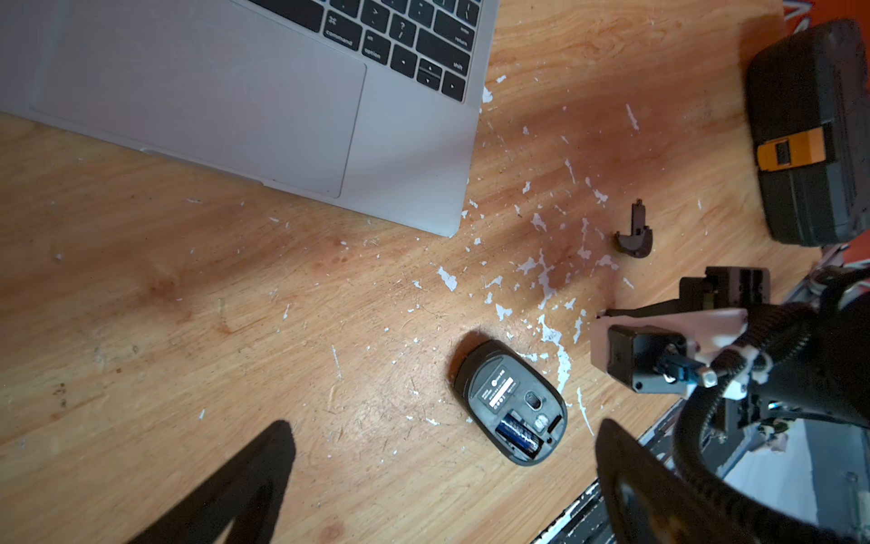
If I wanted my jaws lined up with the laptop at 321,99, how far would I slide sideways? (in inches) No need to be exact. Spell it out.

three inches to the left

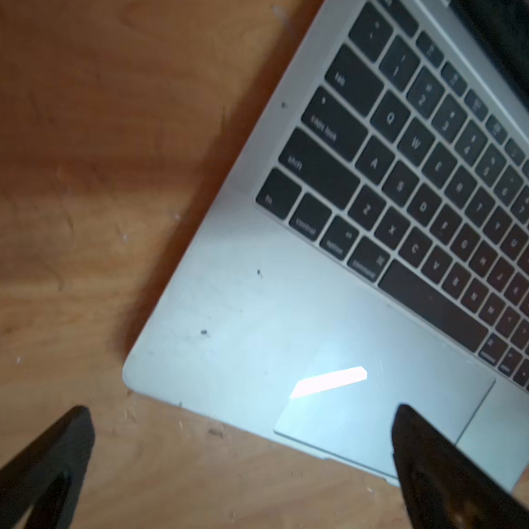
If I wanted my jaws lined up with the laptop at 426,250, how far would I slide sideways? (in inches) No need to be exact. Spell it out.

four inches to the right

